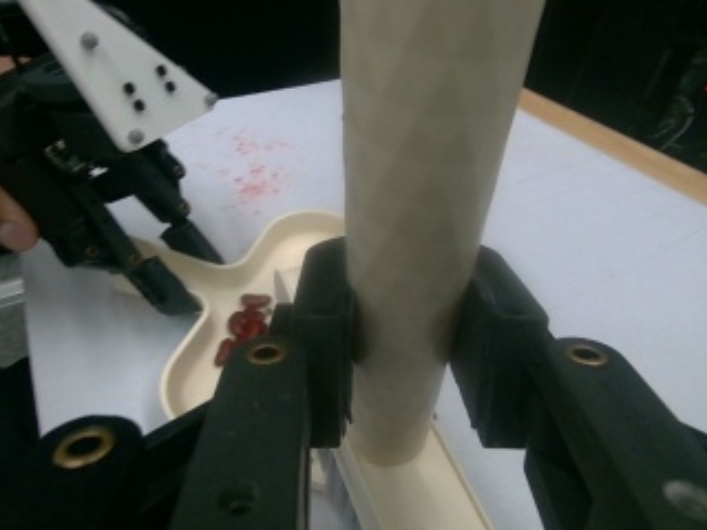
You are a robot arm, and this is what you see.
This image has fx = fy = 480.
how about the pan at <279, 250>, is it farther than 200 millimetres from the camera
yes
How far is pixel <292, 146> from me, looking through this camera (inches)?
Around 17.5 inches.
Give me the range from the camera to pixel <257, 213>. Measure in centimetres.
36.3 centimetres or so.
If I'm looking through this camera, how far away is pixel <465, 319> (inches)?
The camera is 3.5 inches from pixel <465, 319>.
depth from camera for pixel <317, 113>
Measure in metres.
Its depth is about 0.499 metres.
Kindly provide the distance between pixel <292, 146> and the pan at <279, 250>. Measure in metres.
Around 0.162 metres.
